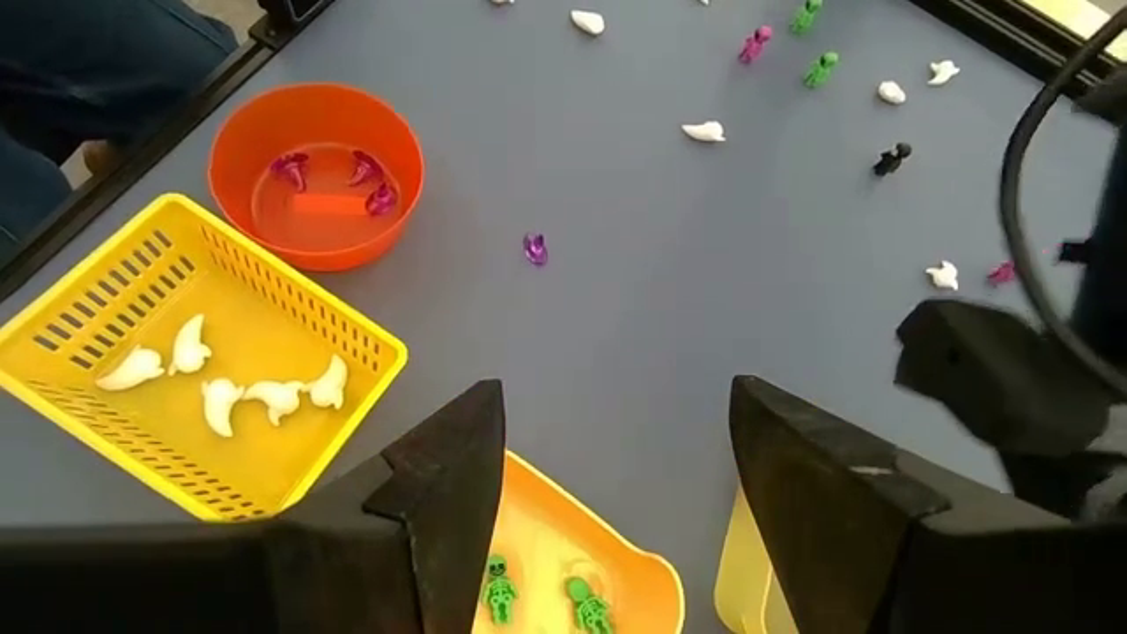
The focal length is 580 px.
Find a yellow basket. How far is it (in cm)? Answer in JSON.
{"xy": [73, 335], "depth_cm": 28.1}
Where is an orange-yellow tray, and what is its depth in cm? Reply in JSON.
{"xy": [599, 546], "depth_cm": 32.0}
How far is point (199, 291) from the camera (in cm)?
33.0
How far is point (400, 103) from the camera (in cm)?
41.2
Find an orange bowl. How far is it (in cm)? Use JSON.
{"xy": [397, 150], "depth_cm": 36.7}
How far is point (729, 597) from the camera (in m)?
0.317
